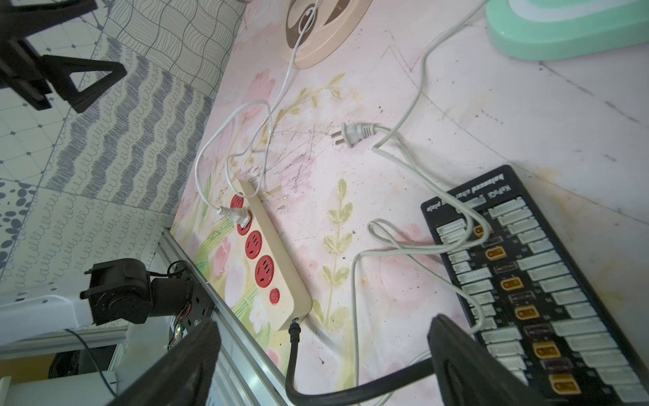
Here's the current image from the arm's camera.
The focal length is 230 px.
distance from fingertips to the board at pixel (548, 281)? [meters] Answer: 0.143 meters.
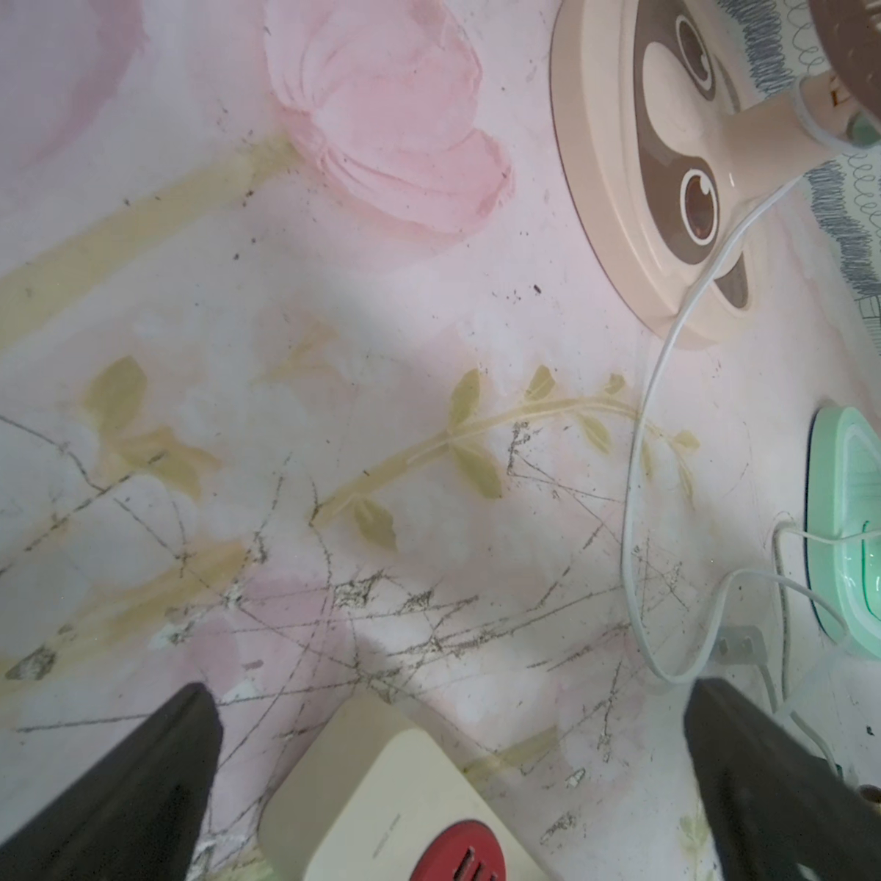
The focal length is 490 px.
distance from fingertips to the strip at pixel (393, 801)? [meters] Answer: 0.056 meters.
